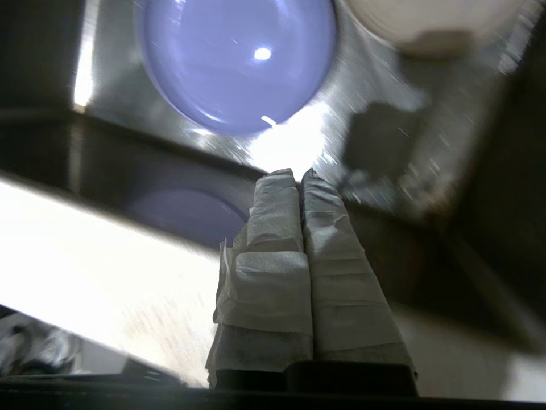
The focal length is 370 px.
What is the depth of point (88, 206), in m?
0.24
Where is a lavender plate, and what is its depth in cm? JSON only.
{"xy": [239, 60], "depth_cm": 37.6}
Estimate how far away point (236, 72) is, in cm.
38.1
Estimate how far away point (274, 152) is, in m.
0.42
